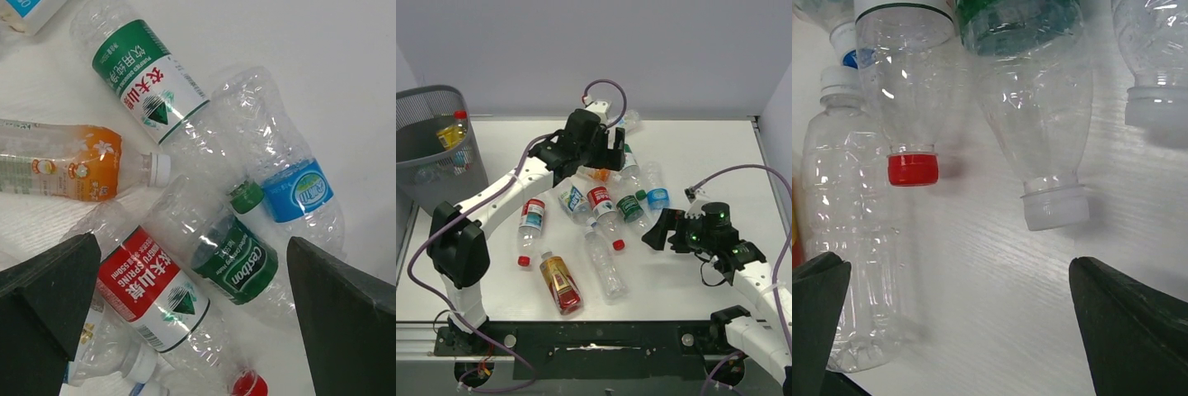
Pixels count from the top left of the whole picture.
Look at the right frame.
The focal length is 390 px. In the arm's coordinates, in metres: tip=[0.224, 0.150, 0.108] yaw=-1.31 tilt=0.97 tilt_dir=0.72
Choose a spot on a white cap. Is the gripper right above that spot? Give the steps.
White cap: at (1054, 208)
Spot straight below the gripper: (1052, 234)
Error right in the picture: about 0.015 m
Error up in the picture: about 0.018 m
Picture right, in the arm's axes = (cos(yaw), sin(yaw)) = (cos(-1.31), sin(-1.31)) = (0.258, -0.966)
Picture up, in the arm's axes = (-sin(yaw), cos(yaw)) = (0.966, 0.258)
Move = error right * picture right + error up * picture up = 0.015 * (0.258, -0.966) + 0.018 * (0.966, 0.258) = (0.021, -0.010) m
Goal = tip + move = (0.224, 0.150) + (0.021, -0.010) = (0.245, 0.140) m
Length of the move = sqrt(0.021^2 + (-0.010)^2) = 0.023 m
Lined up (within 0.02 m)? 0.023 >= 0.02, so no
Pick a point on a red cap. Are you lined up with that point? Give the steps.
Red cap: at (912, 168)
Spot straight below the gripper: (1052, 234)
Error right in the picture: about -0.076 m
Error up in the picture: about 0.040 m
Picture right, in the arm's axes = (cos(yaw), sin(yaw)) = (cos(-1.31), sin(-1.31)) = (0.258, -0.966)
Picture up, in the arm's axes = (-sin(yaw), cos(yaw)) = (0.966, 0.258)
Move = error right * picture right + error up * picture up = -0.076 * (0.258, -0.966) + 0.040 * (0.966, 0.258) = (0.019, 0.084) m
Goal = tip + move = (0.224, 0.150) + (0.019, 0.084) = (0.243, 0.234) m
Length of the move = sqrt(0.019^2 + 0.084^2) = 0.086 m
Lined up (within 0.02 m)? 0.086 >= 0.02, so no
